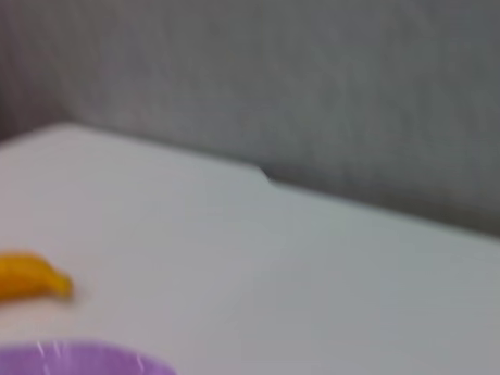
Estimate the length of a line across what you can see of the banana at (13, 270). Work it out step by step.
Real size ≈ 3.7 cm
Edge pixels: (11, 253), (17, 298)
Size in pixels = √((17 - 11)² + (298 - 253)²) = 45 px
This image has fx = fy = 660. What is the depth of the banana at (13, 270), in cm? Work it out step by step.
Depth = focal length · real size / size in pixels = 660 · 3.7 / 45 = 54.3 cm
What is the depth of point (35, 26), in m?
0.941
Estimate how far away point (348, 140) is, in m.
0.650
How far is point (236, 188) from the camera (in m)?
0.706
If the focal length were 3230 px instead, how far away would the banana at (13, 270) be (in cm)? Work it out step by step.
Depth = focal length · real size / size in pixels = 3230 · 3.7 / 45 = 265.6 cm
